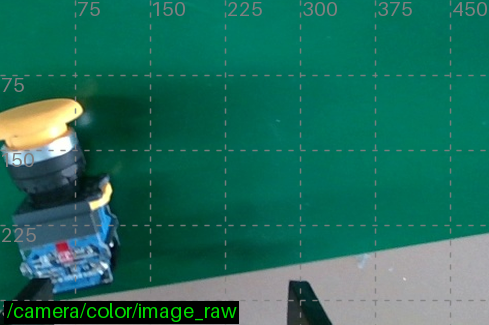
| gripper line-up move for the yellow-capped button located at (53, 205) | left 4.3 cm, up 4.0 cm |
